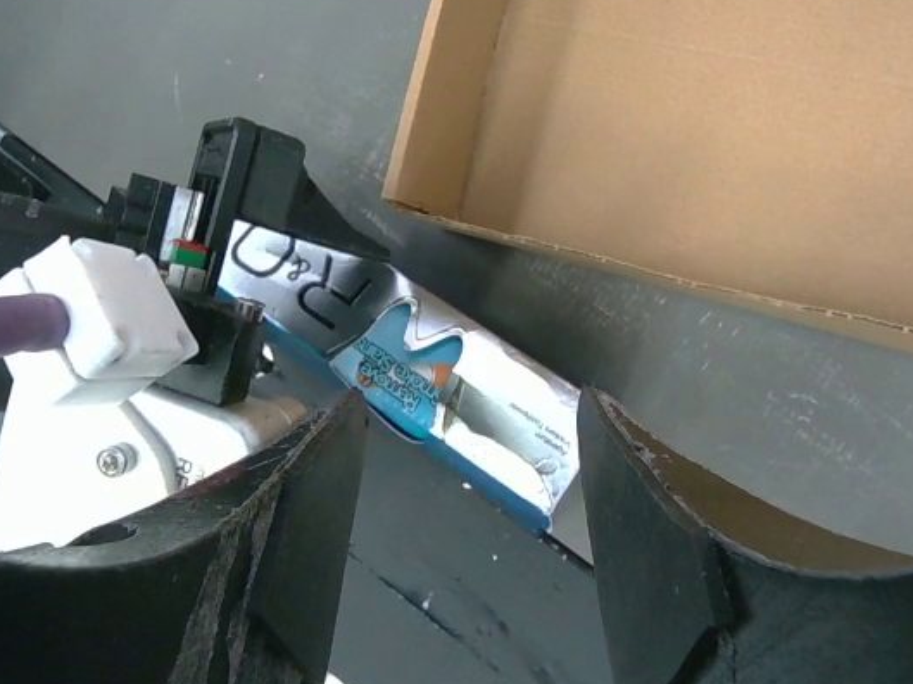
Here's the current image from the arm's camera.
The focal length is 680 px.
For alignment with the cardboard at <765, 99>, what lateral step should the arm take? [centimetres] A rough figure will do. Right 12 centimetres
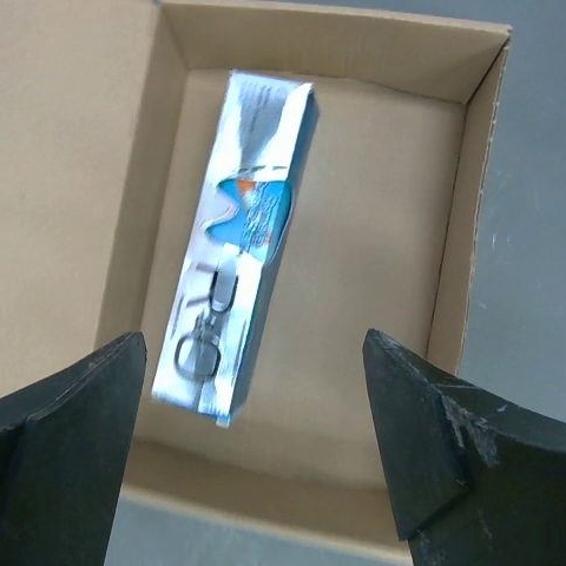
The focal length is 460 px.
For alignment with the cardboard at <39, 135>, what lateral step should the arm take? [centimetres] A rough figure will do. Left 10 centimetres
